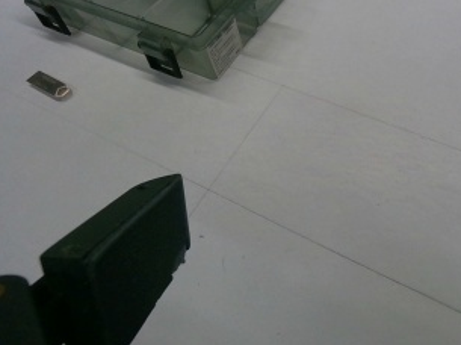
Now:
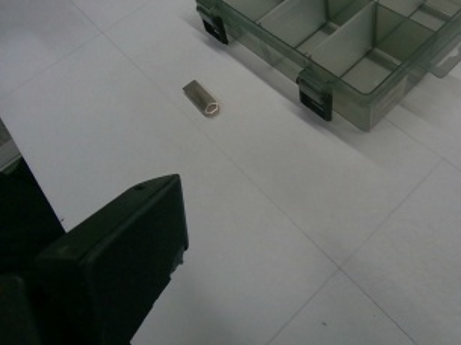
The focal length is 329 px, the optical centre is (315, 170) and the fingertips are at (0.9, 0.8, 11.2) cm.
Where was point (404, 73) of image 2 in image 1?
[230, 19]
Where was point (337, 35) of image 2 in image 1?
out of view
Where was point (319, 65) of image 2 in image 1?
[154, 24]
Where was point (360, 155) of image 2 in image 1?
[213, 99]
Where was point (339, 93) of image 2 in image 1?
[177, 45]
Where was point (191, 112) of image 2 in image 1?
[40, 100]
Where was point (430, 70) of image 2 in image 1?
[255, 16]
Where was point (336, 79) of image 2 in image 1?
[171, 32]
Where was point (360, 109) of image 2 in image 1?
[197, 54]
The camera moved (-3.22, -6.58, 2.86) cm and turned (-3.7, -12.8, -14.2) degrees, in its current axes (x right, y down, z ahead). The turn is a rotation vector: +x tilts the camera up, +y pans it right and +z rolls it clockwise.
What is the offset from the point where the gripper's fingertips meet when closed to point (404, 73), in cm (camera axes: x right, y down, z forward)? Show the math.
In image 1: (230, 19)
Lens distortion: small
With the camera's turn undone = (230, 19) rotated by (3.7, 12.8, 14.2) degrees = (345, -12)
Disparity in y = -12 - 73 = -85 px
Pixels from centre = -12 - 170 = -182 px
Depth = (focal length * move down - pixels from centre * move ahead) / disparity = (329 * (-6.58) - (-182) * 2.86) / (-85) = (-2164.82 - (-520.52)) / (-85) = -1644.3 / (-85) = 19.3 cm
Right of the camera = (x - centre x) * depth / focal length = (404 - 315) * 19.3 / 329 = 5.2 cm
Down from the camera = (y - centre y) * depth / focal length = (73 - 170) * 19.3 / 329 = -5.7 cm
From the fingertips = (right, down, depth) - fingertips = (5.2, -5.7, 19.3) - (0.9, 0.8, 11.2) = (4.3, -6.5, 8.1) cm
If I closed now, would that point be between the fingertips? no
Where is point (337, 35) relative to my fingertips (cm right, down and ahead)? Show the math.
In image 1: out of view, so can't triangulate
Estimated depth ≈ 20.4 cm
Right of the camera = (x - centre x) * depth / focal length = (337 - 315) * 20.4 / 329 = 1.4 cm
Down from the camera = (y - centre y) * depth / focal length = (35 - 170) * 20.4 / 329 = -8.4 cm
From the fingertips = (right, down, depth) - fingertips = (1.4, -8.4, 20.4) - (0.9, 0.8, 11.2) = (0.5, -9.2, 9.2) cm
If I closed now, would that point be between the fingertips? no
